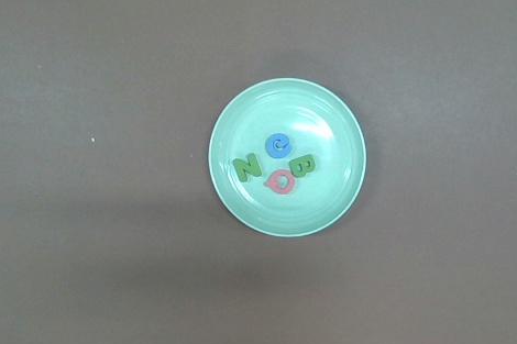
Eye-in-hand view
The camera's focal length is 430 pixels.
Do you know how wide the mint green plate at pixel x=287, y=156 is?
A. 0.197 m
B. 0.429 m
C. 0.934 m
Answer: A
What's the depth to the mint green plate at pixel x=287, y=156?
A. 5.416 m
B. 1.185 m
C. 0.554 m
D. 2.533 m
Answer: C
